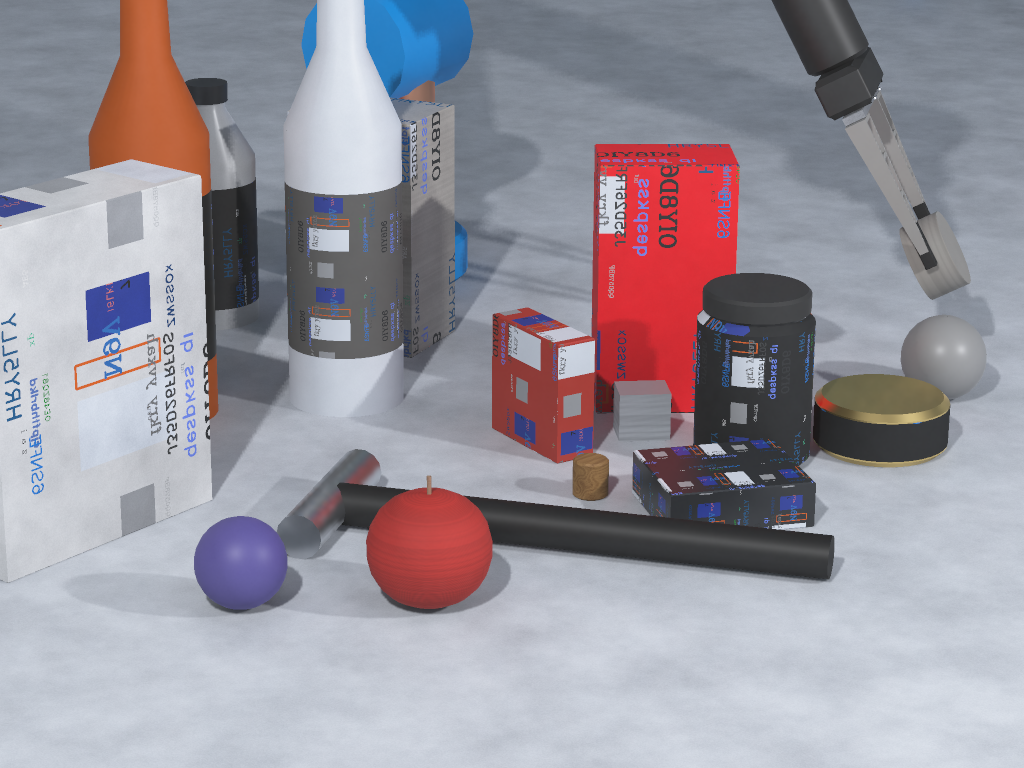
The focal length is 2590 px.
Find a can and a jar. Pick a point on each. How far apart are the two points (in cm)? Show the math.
Can: pixel (881, 420), depth ≈ 159.8 cm
Jar: pixel (755, 362), depth ≈ 156.3 cm
Offset in the image plane ≈ 8.9 cm
Depth offset = 159.8 - 156.3 = 3.5 cm
Distance = sqrt(offset in the image plane^2 + depth offset^2) = sqrt(8.9^2 + 3.5^2) = 9.6 cm
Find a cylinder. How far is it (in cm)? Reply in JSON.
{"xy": [590, 476], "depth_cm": 154.9}
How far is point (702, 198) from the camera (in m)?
1.655
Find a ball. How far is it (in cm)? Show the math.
Position in the image: (240, 562)
Edge pixels: (207, 595), (273, 529)
Span in pixels = sqrt((273 - 207)^2 + (595 - 529)^2) = 93 px
Physical span ≈ 4.9 cm
Distance = focal length * physical span / span in pixels = 2590 * 4.9 / 93 = 136.5 cm
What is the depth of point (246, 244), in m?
1.855
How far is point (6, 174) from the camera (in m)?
2.274
